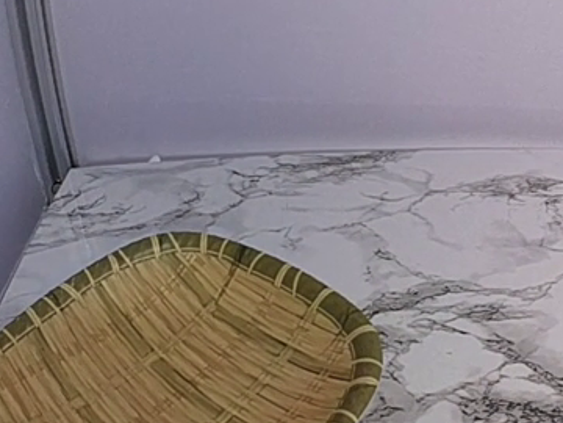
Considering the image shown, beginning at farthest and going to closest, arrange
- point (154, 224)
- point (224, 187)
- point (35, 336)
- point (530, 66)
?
point (530, 66) → point (224, 187) → point (154, 224) → point (35, 336)

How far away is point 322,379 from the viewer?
22.8 cm

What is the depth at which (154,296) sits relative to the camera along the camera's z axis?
0.924 ft

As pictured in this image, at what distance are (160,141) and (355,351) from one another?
0.325 m

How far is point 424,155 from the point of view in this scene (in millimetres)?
455

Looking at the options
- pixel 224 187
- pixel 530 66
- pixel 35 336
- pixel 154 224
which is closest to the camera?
pixel 35 336

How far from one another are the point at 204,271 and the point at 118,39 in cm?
24.9

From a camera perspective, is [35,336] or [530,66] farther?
[530,66]

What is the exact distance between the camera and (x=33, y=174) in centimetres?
44.1

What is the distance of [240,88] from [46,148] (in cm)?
18.9

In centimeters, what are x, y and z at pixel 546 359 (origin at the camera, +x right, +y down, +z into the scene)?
(14.2, 8.0, 25.2)

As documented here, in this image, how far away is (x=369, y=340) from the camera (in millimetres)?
226

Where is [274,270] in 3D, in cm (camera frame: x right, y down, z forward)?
(-0.4, 3.1, 27.6)

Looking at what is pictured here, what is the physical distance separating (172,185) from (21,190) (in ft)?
0.439

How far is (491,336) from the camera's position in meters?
0.272

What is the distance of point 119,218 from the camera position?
0.384 metres

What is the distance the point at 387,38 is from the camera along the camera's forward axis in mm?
437

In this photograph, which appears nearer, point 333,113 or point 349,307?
point 349,307

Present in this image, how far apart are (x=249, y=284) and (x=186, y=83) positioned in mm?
242

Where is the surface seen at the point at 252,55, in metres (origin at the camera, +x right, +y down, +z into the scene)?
(-0.026, -0.134, 0.444)

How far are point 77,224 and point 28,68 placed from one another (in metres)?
0.153

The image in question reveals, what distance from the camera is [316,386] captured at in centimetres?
22.7

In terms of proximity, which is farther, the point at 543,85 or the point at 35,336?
the point at 543,85
